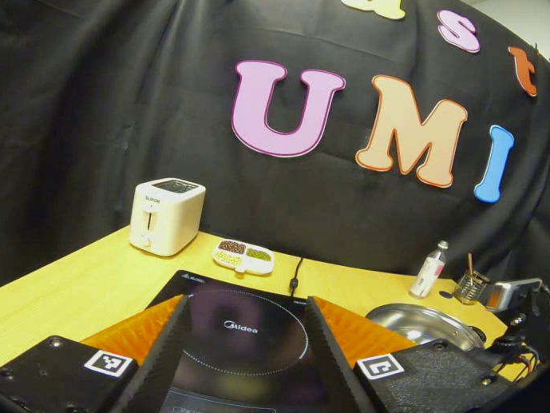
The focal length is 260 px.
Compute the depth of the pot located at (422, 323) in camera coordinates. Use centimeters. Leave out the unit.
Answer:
37
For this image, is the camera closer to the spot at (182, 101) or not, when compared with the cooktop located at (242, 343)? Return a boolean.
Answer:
false
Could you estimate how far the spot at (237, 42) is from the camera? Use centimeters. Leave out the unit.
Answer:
64
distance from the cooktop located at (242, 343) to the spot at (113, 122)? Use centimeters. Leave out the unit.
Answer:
72
